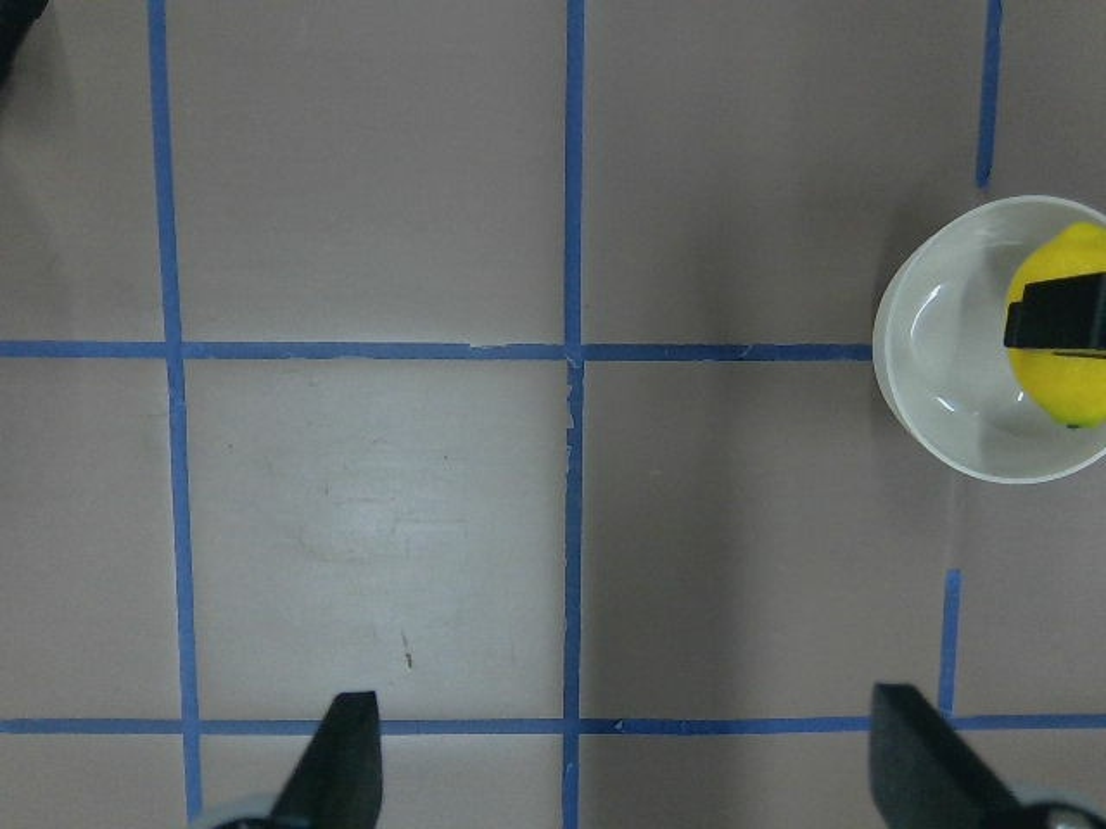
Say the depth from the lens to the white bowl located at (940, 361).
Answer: 49.6 centimeters
